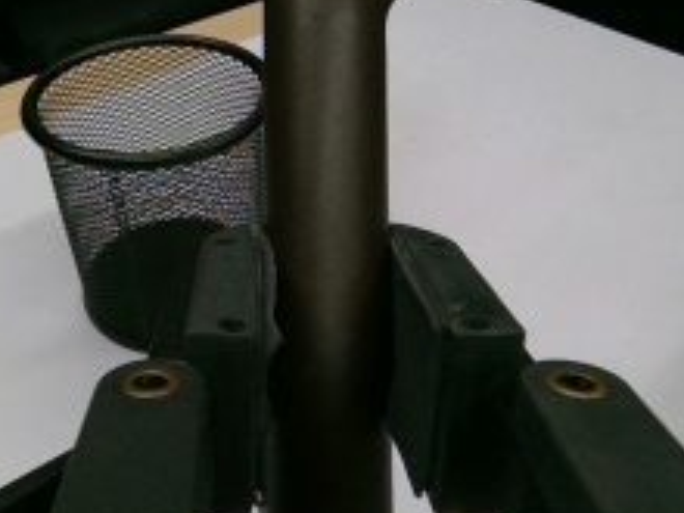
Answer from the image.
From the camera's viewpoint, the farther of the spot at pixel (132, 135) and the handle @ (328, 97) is the spot at pixel (132, 135).
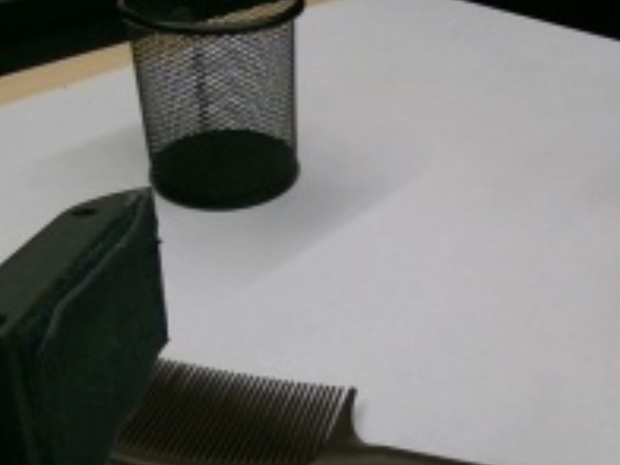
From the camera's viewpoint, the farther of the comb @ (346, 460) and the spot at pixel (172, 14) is the spot at pixel (172, 14).
